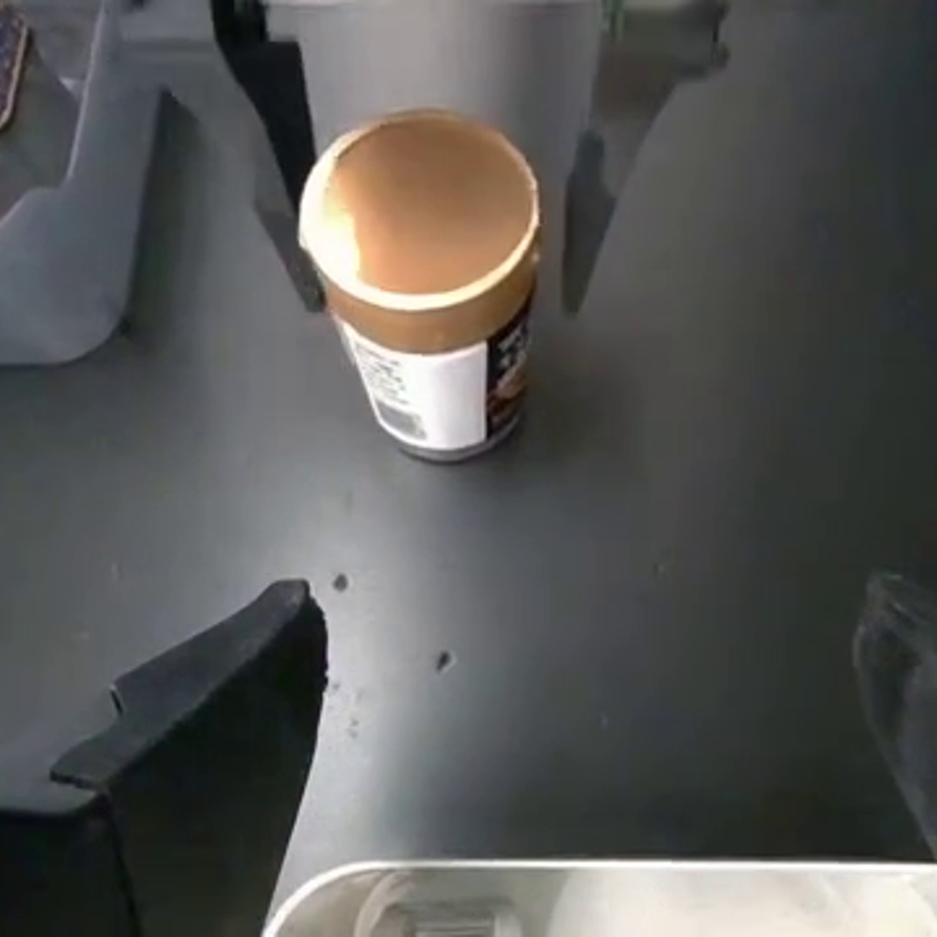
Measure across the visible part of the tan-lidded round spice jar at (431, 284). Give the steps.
Real size ≈ 5.3 cm
Edges: (338, 323), (537, 240)
Size in pixels = √((537 − 338)² + (323 − 240)²) = 216 px
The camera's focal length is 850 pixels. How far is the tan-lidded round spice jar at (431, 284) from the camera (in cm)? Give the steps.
Distance = focal length × real size / size in pixels = 850 × 5.3 / 216 = 20.9 cm
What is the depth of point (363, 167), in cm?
20.0
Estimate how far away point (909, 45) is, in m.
0.38
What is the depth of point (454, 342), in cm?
20.8
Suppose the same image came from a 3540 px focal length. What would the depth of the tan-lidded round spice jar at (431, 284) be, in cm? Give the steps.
Distance = focal length × real size / size in pixels = 3540 × 5.3 / 216 = 86.9 cm
